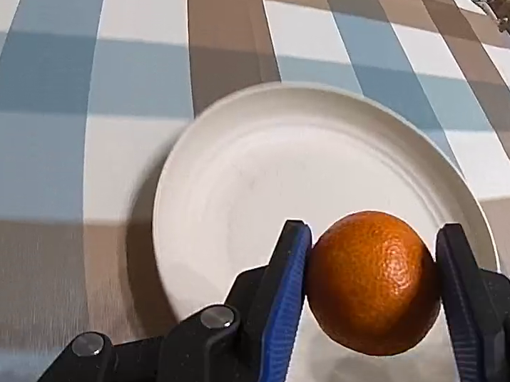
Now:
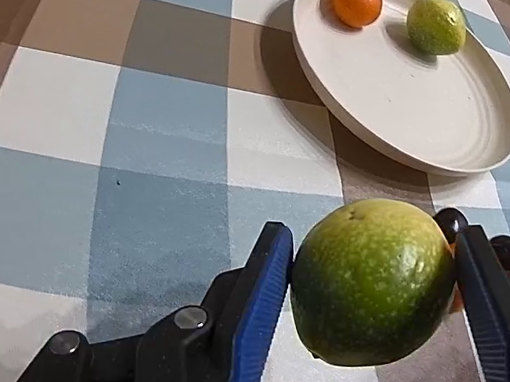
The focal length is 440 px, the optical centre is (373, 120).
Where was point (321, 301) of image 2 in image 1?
moved
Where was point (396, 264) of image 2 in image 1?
moved
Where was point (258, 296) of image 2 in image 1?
on the gripper
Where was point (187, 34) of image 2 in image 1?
[31, 272]
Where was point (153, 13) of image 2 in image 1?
out of view
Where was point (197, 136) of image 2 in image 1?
out of view
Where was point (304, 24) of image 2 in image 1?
[181, 217]
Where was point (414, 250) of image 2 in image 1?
moved
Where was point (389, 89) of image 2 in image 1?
hidden
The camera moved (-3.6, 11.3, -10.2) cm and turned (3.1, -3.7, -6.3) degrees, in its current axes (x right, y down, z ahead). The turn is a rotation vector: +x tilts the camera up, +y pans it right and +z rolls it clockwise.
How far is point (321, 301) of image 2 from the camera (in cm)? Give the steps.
Match in image 1: it moved, so can't triangulate
Depth by eye ≈ 9.9 cm
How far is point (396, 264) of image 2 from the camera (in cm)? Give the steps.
Match in image 1: it moved, so can't triangulate
Depth by eye ≈ 10.3 cm
